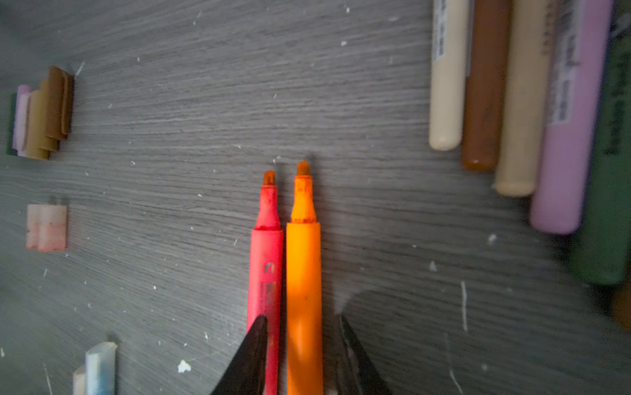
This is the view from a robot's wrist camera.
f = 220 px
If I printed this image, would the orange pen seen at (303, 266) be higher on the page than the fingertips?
yes

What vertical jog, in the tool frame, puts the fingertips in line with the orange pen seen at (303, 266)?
1.0 in up

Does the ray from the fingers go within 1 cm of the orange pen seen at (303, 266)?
no

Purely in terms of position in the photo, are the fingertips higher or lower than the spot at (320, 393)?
higher

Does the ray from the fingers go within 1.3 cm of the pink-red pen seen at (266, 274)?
no

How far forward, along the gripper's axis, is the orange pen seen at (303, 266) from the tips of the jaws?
about 0.3 in

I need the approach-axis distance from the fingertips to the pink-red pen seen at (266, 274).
about 0.4 in

